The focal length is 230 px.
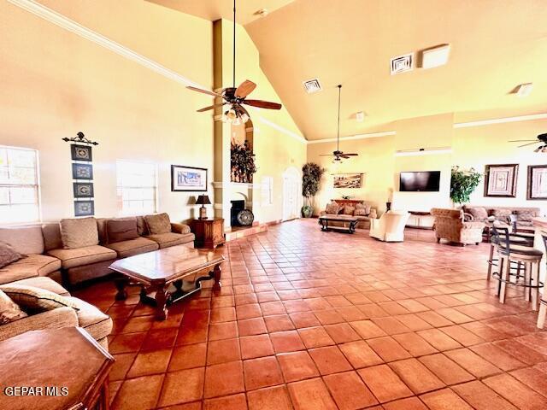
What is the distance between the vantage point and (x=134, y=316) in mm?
2420

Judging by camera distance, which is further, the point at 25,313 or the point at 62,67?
the point at 62,67

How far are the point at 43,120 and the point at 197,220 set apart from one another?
301 cm

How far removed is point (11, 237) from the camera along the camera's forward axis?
2.88 m

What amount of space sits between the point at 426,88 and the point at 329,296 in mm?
7021

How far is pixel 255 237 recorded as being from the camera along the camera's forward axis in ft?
20.5

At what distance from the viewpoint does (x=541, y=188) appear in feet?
22.2

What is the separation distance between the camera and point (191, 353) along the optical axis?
1.88 m

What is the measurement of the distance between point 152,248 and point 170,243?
1.17 feet

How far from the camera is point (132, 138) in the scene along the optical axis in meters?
4.30

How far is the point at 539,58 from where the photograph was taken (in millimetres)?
5289

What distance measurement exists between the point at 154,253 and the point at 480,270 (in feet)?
17.6

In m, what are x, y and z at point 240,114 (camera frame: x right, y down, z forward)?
(-0.48, -1.34, 3.34)

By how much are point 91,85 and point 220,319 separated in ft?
13.7

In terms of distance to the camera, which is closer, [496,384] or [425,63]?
[496,384]

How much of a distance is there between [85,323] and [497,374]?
3028mm

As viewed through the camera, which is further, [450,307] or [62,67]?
[62,67]

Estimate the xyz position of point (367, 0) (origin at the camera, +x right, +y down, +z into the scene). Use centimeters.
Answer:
(198, -430, 476)

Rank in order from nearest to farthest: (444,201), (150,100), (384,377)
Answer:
1. (384,377)
2. (150,100)
3. (444,201)

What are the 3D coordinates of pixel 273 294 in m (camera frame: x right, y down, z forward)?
(0.01, 1.15, 2.93)

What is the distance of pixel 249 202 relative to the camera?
23.7 feet

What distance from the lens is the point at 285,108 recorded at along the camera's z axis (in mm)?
9047

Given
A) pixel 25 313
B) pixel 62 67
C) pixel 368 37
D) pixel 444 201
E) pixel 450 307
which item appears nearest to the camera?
pixel 25 313
